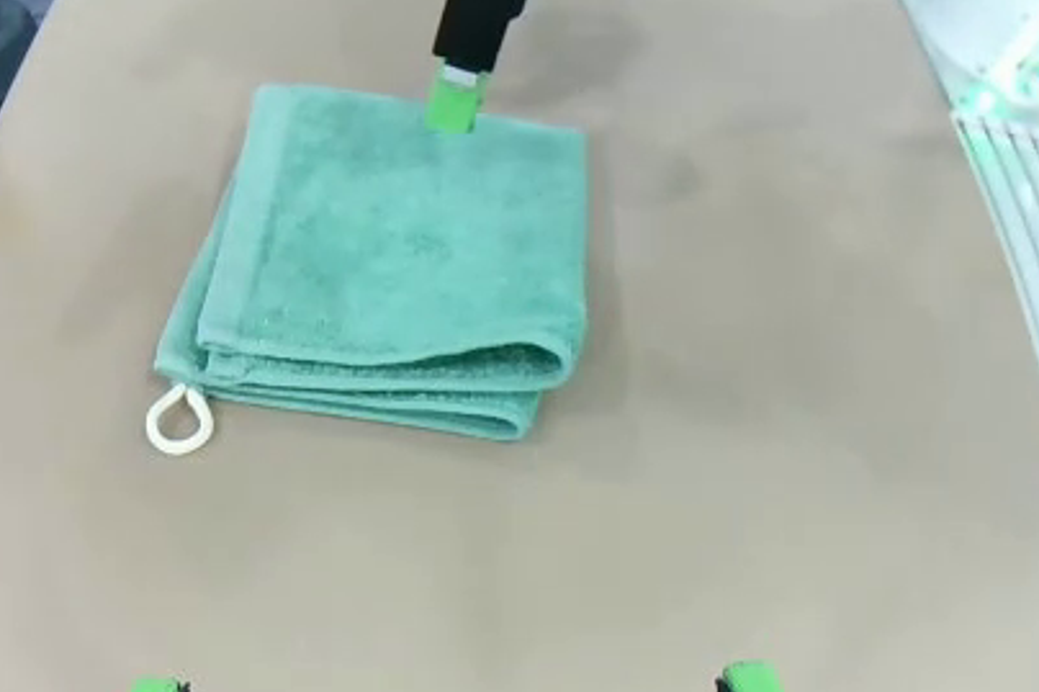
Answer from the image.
The width across the towel works out to 176mm.
The camera sees the towel at a depth of 433mm.
